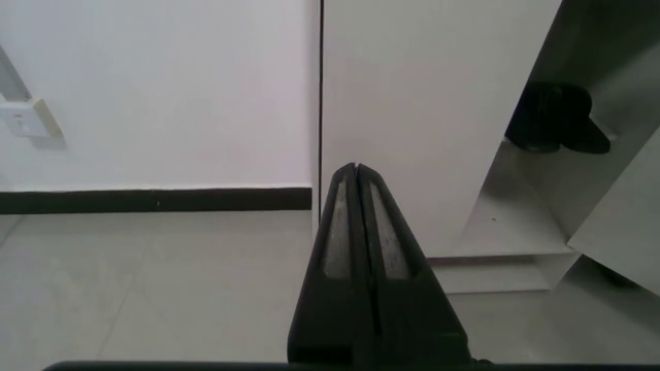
> What's the distance from my viewpoint to the spot at pixel (483, 201)? Tell me briefly.
Roughly 0.812 meters.
> What's the camera's distance to the spot at pixel (176, 272)? Tell me briefly.
0.834 meters or so.
> What's the z-distance of the spot at pixel (513, 329) from the camera? Tell me briefly.
Estimated at 0.749 meters.
> Report the depth difference of the spot at pixel (602, 270) with respect to the spot at pixel (554, 86). Tell me briefly.
by 0.202 meters
